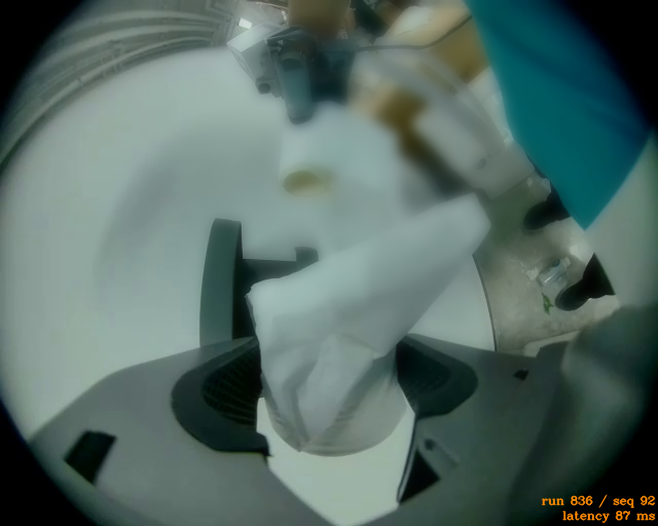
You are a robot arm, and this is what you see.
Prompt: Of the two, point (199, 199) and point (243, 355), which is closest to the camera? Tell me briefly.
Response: Point (243, 355) is closer.

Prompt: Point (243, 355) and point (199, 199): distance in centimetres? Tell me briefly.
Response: Roughly 25cm.

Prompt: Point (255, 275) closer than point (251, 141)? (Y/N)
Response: Y

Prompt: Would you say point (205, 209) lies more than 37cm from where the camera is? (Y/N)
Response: N

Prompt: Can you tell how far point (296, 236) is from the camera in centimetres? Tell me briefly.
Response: Estimated at 24cm.

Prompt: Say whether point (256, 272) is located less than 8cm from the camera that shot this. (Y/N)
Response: N

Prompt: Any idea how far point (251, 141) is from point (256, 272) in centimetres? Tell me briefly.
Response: 34cm or so.

